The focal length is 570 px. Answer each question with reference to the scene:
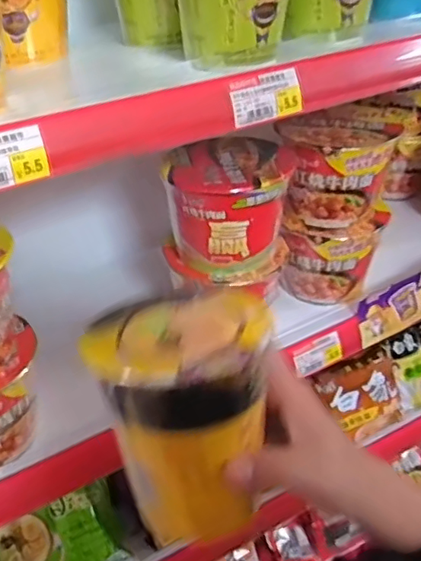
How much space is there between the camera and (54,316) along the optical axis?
2.676ft

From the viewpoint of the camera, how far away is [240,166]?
22.31 inches

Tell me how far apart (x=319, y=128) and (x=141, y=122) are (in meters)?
0.255

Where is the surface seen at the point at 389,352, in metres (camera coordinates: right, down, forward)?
(0.265, 0.107, 0.916)

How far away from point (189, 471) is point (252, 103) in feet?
0.922

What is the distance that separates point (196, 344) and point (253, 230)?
27.5 centimetres

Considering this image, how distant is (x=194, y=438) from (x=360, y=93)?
1.285ft

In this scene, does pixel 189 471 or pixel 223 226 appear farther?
pixel 223 226

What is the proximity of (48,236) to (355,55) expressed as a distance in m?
0.456

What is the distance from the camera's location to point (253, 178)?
1.759 feet

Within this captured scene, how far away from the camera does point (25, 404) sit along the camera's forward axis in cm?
49.5

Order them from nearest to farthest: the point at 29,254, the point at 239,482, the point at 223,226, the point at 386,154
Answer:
the point at 239,482
the point at 223,226
the point at 386,154
the point at 29,254

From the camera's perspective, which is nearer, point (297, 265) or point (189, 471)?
point (189, 471)

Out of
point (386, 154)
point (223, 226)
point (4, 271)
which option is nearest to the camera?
point (4, 271)

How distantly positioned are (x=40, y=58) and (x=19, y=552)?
0.562 meters

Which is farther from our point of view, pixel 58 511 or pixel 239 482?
pixel 58 511

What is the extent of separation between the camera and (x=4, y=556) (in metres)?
0.664

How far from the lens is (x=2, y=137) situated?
352 mm

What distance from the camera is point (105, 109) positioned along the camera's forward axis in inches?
17.49

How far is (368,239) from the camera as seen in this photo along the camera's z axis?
661mm

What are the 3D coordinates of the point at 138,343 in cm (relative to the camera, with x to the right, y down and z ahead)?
(-4.0, 3.4, 30.9)

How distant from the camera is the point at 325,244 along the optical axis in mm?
658

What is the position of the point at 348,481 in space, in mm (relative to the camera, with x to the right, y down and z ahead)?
(74, 111, 336)
